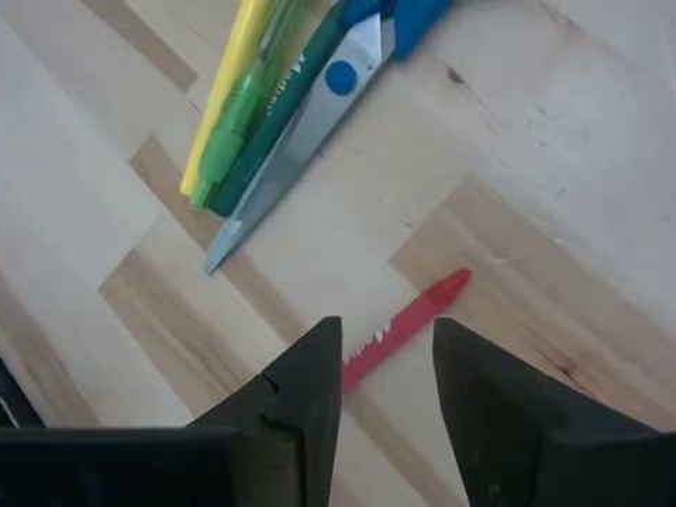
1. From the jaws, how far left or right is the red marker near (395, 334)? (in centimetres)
Right 0.5 cm.
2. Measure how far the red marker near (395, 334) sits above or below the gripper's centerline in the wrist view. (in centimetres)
Down 1.6 cm.
